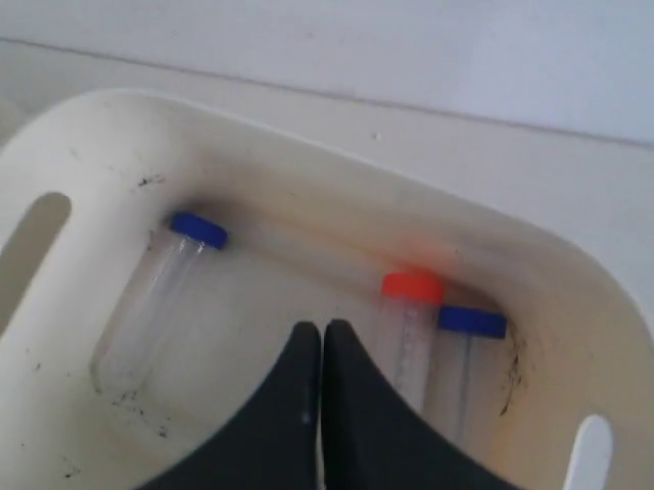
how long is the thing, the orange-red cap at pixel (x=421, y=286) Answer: 3.5 centimetres.
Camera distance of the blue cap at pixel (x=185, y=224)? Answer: 30.8 centimetres.
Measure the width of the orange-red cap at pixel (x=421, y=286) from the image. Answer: 1.5 centimetres.
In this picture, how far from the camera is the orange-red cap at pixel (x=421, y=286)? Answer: 29.0 centimetres.
